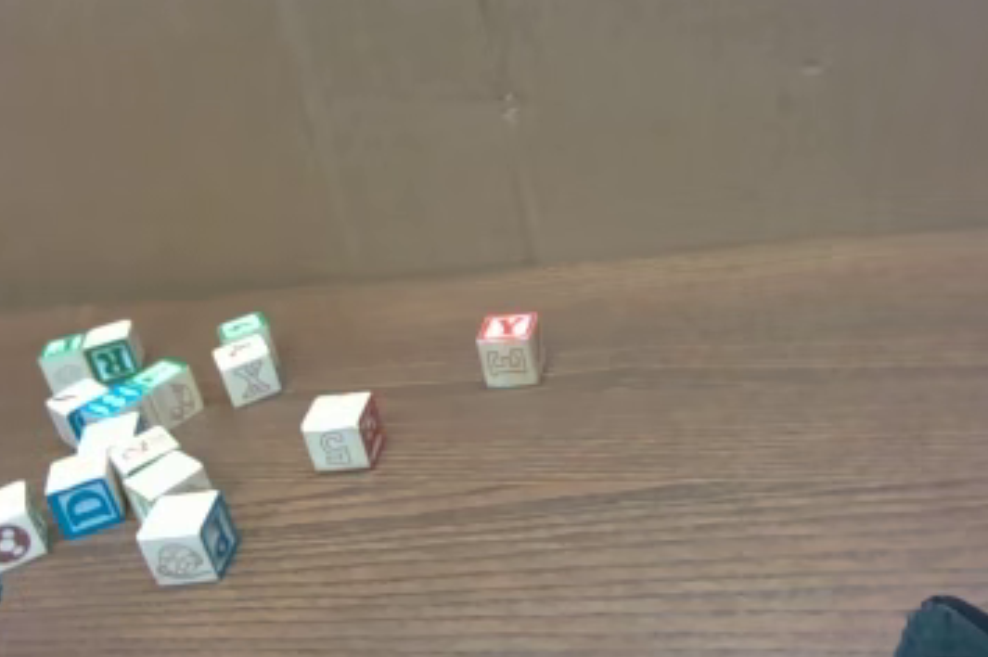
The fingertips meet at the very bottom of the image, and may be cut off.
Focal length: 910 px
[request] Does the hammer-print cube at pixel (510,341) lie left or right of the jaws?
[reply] right
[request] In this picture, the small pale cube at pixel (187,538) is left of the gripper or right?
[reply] left
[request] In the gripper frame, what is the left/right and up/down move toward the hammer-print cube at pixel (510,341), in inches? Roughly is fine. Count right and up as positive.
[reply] [1, -6]
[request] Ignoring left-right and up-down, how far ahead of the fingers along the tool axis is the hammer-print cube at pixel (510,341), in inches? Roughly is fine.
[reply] 15
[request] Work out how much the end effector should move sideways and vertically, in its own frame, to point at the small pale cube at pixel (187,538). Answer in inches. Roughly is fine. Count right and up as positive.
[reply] [-5, -7]
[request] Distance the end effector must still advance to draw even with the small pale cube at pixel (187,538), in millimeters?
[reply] 244
